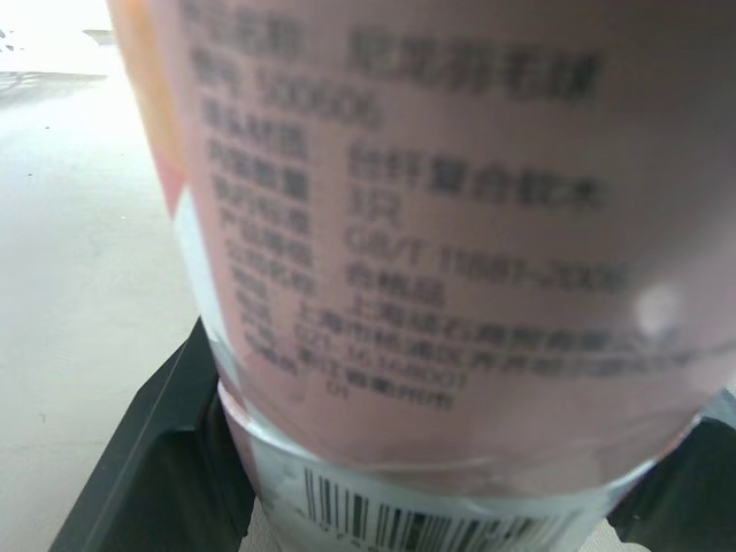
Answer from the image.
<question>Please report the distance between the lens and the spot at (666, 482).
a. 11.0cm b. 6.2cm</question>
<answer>b. 6.2cm</answer>
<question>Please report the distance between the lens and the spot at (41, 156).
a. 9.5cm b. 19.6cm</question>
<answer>b. 19.6cm</answer>
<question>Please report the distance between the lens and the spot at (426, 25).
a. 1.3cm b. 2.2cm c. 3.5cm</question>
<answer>c. 3.5cm</answer>
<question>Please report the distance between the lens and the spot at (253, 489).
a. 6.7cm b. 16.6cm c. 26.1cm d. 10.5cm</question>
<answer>a. 6.7cm</answer>
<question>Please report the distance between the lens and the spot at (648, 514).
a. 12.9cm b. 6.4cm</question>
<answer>b. 6.4cm</answer>
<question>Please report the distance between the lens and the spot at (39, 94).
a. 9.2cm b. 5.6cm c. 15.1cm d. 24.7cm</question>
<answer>d. 24.7cm</answer>
